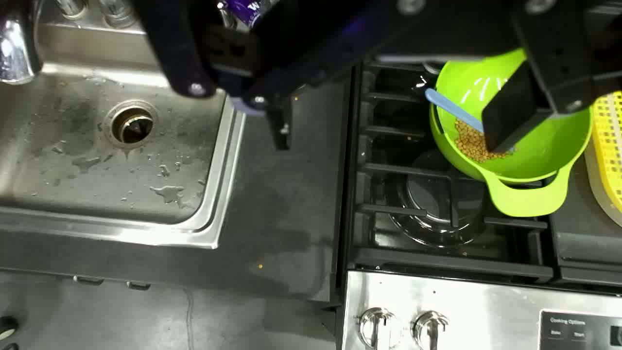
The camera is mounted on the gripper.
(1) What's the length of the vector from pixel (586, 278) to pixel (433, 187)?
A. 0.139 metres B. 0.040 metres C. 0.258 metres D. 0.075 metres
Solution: A
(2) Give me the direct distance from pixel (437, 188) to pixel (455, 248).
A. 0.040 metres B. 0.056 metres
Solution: B
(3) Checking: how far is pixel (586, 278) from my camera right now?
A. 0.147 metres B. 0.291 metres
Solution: B
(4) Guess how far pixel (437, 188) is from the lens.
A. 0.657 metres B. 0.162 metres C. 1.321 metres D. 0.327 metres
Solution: D
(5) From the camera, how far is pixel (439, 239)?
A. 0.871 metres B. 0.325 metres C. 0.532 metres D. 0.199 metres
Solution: B
